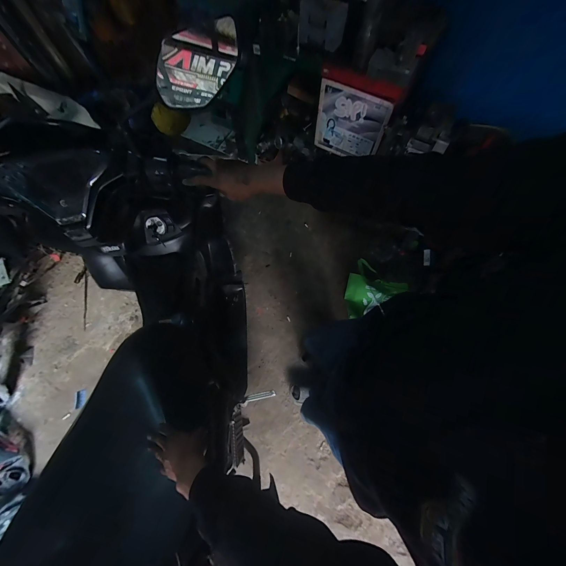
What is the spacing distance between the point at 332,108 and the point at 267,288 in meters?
1.050

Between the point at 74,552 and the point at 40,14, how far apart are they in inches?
97.63

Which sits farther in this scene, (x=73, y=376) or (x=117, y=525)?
(x=73, y=376)

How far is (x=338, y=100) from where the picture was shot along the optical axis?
4.284 feet

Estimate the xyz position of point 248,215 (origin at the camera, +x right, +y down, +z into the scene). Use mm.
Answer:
(-218, -427, 1568)

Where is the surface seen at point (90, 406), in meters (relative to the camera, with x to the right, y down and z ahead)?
(-0.485, 0.312, 0.630)

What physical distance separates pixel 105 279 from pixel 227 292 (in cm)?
48.7

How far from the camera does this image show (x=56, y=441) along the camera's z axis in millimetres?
1268

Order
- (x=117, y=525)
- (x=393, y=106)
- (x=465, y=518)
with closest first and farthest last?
(x=465, y=518) → (x=117, y=525) → (x=393, y=106)

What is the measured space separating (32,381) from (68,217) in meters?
1.389

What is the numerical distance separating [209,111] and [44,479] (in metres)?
1.793

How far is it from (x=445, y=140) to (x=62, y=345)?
2.204 meters

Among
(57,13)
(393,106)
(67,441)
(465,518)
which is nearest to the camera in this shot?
(465,518)

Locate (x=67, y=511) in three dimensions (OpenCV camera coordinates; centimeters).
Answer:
(-40.9, 43.3, 47.2)

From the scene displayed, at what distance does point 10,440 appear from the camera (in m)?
1.237

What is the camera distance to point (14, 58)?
1.460 metres

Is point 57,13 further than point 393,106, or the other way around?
point 57,13

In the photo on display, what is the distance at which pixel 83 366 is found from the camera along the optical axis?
1.378 meters

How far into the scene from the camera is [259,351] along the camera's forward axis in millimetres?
1380

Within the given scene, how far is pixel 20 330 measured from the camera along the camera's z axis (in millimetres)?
1430

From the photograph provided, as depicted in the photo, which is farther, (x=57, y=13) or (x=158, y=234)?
(x=57, y=13)

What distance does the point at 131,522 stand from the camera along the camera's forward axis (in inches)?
19.29

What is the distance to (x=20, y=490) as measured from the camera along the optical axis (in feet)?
3.697
